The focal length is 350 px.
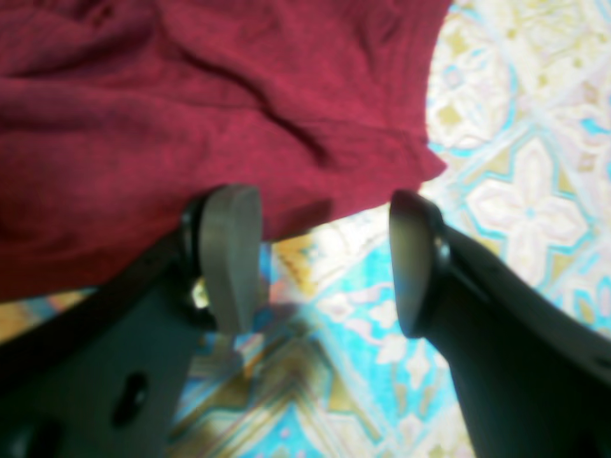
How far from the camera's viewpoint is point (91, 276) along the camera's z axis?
136 millimetres

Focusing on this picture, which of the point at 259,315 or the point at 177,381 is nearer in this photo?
the point at 177,381

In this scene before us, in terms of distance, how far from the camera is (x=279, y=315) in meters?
0.156

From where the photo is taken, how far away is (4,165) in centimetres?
13.2

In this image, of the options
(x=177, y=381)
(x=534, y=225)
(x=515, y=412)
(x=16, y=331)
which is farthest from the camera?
(x=534, y=225)

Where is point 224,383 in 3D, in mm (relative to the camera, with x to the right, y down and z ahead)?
(-34, 65, 148)

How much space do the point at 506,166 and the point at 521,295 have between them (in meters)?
0.156

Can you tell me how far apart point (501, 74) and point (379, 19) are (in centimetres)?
8.2

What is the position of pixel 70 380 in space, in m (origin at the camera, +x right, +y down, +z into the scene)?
(-0.036, 0.023, 0.054)

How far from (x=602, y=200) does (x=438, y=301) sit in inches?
7.91

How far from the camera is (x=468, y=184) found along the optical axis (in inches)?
7.35

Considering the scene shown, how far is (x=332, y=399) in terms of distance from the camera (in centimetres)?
15.9

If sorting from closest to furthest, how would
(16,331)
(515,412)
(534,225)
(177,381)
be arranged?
(515,412), (177,381), (16,331), (534,225)

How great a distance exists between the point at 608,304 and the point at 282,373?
0.201 metres

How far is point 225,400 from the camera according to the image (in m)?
0.148

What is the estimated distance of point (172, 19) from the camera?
0.475 feet

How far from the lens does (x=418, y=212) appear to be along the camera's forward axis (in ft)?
0.288

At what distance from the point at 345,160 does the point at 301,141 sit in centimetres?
2.1

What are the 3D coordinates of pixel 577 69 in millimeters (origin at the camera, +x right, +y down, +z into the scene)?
(173, -102, 213)

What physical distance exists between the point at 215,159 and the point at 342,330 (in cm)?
9.5

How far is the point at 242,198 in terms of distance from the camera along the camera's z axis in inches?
3.65

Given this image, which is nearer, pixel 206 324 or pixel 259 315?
pixel 206 324

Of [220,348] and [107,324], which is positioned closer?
[107,324]
